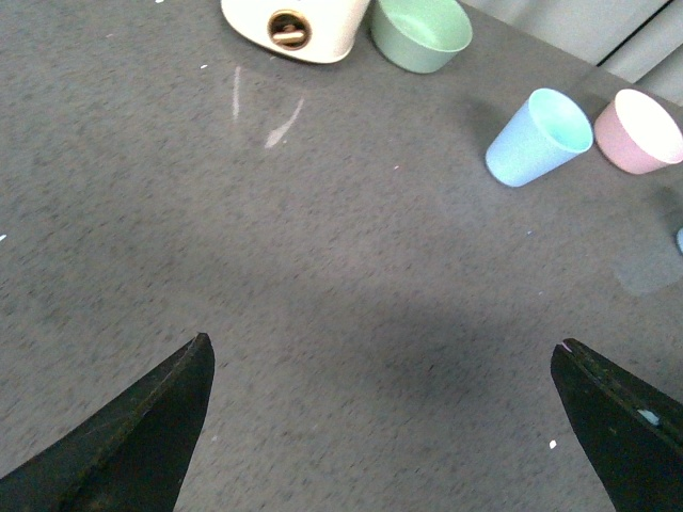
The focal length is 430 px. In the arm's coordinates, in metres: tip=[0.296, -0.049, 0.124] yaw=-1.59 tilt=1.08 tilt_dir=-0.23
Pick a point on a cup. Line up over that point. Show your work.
Cup: pixel (537, 138)
Going straight down, the gripper lands at: (231, 443)
Offset right in the picture: about 0.221 m
Offset up in the picture: about 0.257 m
Picture right, in the arm's axes = (cos(yaw), sin(yaw)) = (cos(-1.59), sin(-1.59)) = (-0.019, -1.000)
Picture up, in the arm's axes = (-sin(yaw), cos(yaw)) = (1.000, -0.019)
Move = offset right * picture right + offset up * picture up = 0.221 * (-0.019, -1.000) + 0.257 * (1.000, -0.019) = (0.253, -0.226) m
Target = tip + move = (0.296, -0.049) + (0.253, -0.226) = (0.549, -0.275) m
Distance to move = sqrt(0.253^2 + (-0.226)^2) = 0.339 m
Lined up before the move (within 0.02 m)? 0.339 >= 0.02, so no
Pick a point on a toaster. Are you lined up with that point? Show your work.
Toaster: pixel (312, 31)
Going straight down, the gripper lands at: (231, 443)
Offset right in the picture: about 0.014 m
Offset up in the picture: about 0.336 m
Picture right, in the arm's axes = (cos(yaw), sin(yaw)) = (cos(-1.59), sin(-1.59)) = (-0.019, -1.000)
Picture up, in the arm's axes = (-sin(yaw), cos(yaw)) = (1.000, -0.019)
Move = offset right * picture right + offset up * picture up = 0.014 * (-0.019, -1.000) + 0.336 * (1.000, -0.019) = (0.336, -0.020) m
Target = tip + move = (0.296, -0.049) + (0.336, -0.020) = (0.632, -0.069) m
Distance to move = sqrt(0.336^2 + (-0.020)^2) = 0.337 m
Lined up (within 0.02 m)? 0.337 >= 0.02, so no
